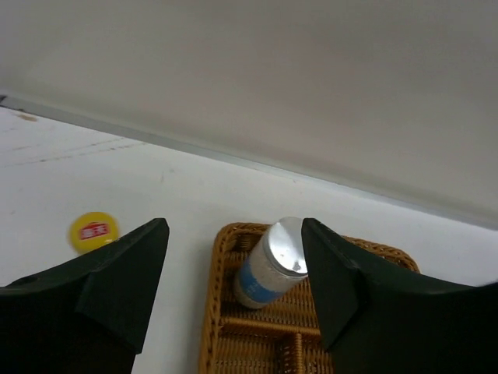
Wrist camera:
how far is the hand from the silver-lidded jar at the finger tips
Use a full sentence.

From the end effector fingertips to the silver-lidded jar it is 5.9 inches.

